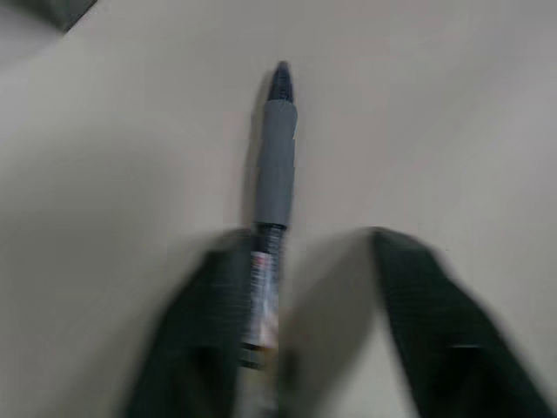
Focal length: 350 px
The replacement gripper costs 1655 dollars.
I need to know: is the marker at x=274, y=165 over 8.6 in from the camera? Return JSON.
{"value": false}
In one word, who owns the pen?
Unknown
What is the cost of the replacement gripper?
1655 dollars
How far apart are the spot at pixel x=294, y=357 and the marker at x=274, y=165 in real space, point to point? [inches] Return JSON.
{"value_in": 2}
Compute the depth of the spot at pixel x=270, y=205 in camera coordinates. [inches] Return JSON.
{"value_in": 4}
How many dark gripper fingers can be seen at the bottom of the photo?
Two
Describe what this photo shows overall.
A pen with a grey grip and a dark tip lies on a plain, pale surface, with its tip pointing away from the camera. Two dark, blurry gripper fingers reach in from the bottom, and part of a dark grey object shows in the top left corner.
